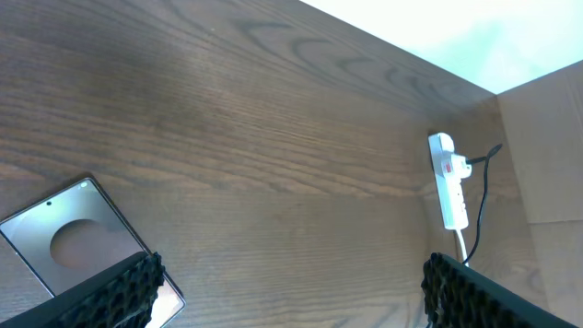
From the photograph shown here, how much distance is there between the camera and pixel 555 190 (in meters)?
0.805

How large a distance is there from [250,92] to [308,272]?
0.871ft

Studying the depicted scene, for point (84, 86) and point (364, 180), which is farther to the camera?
point (364, 180)

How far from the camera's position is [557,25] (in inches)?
25.47

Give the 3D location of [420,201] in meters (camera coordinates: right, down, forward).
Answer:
(0.257, 0.074, 0.593)

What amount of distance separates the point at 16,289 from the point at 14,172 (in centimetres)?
10.1

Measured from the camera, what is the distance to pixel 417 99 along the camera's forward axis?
67.8 centimetres

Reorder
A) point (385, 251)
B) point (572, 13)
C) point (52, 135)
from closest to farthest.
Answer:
point (52, 135), point (385, 251), point (572, 13)

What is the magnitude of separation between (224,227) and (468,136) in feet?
2.288

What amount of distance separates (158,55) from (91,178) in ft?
0.548

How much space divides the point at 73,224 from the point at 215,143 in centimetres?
17.1

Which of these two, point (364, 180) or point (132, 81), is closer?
point (132, 81)

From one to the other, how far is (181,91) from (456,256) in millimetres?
607

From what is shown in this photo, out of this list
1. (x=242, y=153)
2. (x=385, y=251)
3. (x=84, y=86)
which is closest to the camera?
(x=84, y=86)

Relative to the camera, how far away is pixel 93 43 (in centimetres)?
32.9

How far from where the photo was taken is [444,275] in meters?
0.090

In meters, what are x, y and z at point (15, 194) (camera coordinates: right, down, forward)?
(-0.245, 0.027, 0.265)

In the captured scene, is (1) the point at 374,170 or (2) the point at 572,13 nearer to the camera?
(1) the point at 374,170

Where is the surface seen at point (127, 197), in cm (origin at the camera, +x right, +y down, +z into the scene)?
(-17.1, 3.5, 31.3)

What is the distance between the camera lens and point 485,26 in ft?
2.091

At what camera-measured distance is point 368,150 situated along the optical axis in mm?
542

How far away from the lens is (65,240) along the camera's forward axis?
0.271 m

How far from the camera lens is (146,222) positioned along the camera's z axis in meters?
0.317
